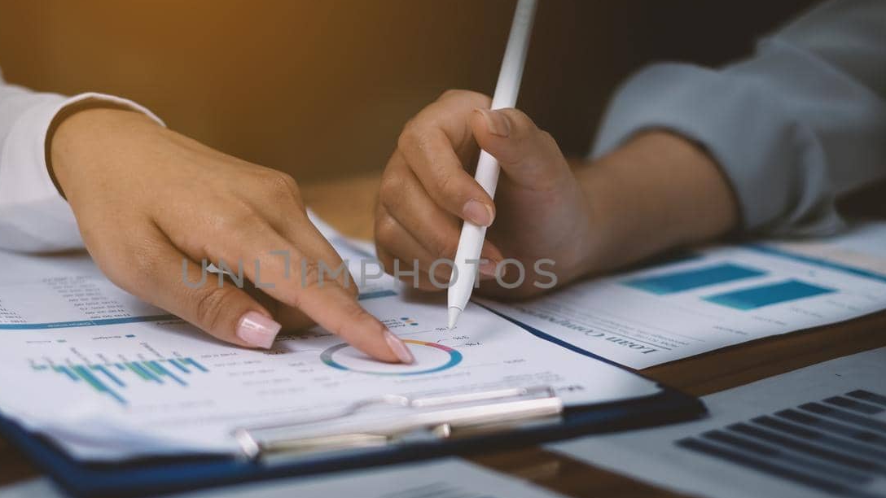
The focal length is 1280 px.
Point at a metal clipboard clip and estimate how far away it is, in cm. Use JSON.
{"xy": [402, 421], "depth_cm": 46.1}
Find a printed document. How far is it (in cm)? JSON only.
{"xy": [177, 367], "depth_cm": 51.6}
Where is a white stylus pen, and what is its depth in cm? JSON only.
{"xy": [488, 160], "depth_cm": 63.2}
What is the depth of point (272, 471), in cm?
42.7
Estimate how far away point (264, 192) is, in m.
0.584
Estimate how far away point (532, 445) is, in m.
0.469
